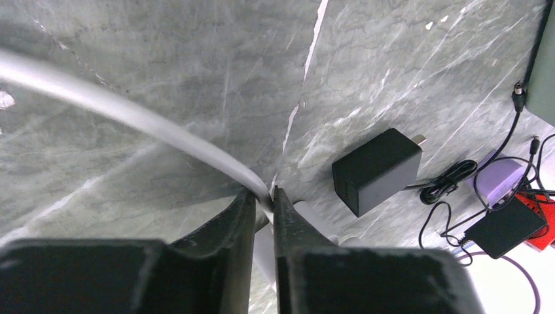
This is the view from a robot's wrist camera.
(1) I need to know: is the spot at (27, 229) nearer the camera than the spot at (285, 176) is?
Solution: Yes
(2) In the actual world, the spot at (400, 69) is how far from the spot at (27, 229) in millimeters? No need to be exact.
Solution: 183 millimetres
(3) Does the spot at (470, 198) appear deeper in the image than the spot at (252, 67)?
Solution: Yes
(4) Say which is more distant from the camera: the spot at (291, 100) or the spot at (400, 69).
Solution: The spot at (400, 69)
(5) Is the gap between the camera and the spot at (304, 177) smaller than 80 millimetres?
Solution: No
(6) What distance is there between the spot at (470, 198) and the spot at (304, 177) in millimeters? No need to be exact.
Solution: 350 millimetres
